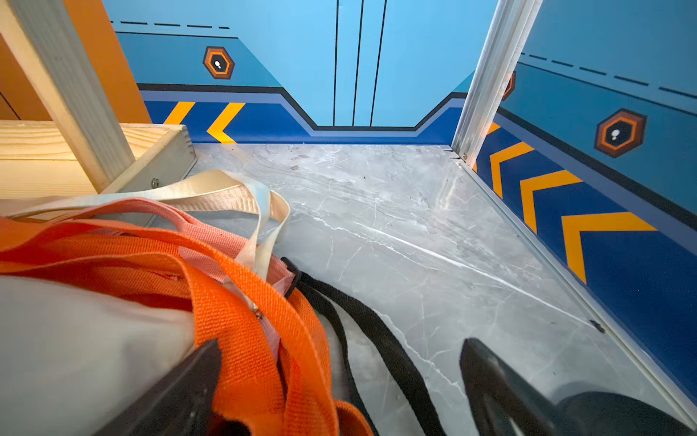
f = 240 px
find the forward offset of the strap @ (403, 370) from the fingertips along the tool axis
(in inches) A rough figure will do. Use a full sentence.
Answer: Projected onto the approach axis, the distance from the fingertips to the strap @ (403, 370) comes to 2in.
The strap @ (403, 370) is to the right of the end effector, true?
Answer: yes
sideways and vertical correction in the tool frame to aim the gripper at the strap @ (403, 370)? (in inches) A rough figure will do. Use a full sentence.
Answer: Aligning the claw with the strap @ (403, 370) in gripper coordinates takes 2in right and 3in down.
